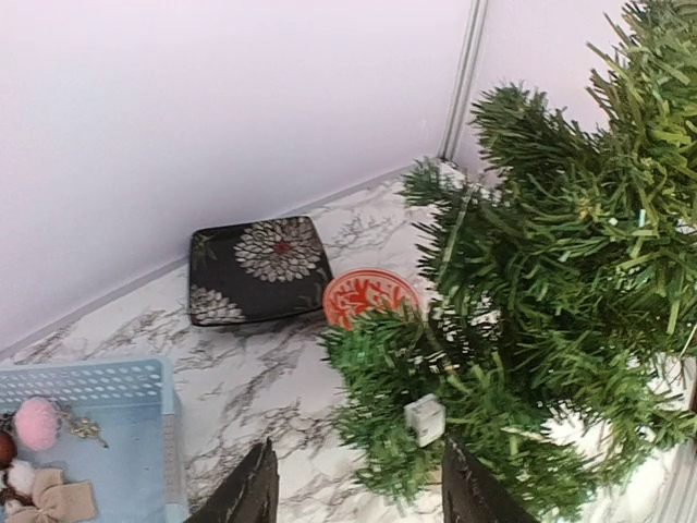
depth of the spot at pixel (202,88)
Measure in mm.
411 millimetres

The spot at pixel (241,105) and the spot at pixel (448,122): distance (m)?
0.540 metres

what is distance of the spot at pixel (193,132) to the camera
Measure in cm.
44.1 centimetres

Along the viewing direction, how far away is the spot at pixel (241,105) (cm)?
46.6 centimetres

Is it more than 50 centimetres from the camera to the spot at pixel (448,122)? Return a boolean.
true

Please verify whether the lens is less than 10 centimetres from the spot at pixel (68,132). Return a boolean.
false

